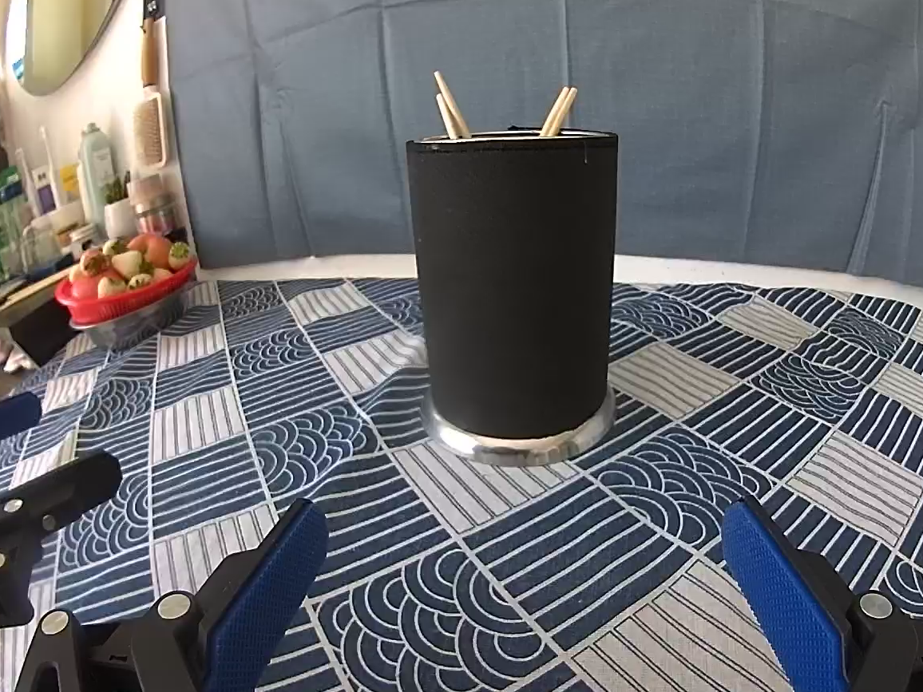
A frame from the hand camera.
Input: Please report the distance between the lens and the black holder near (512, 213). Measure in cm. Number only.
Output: 19.8
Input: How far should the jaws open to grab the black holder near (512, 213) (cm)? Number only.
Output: 9.5
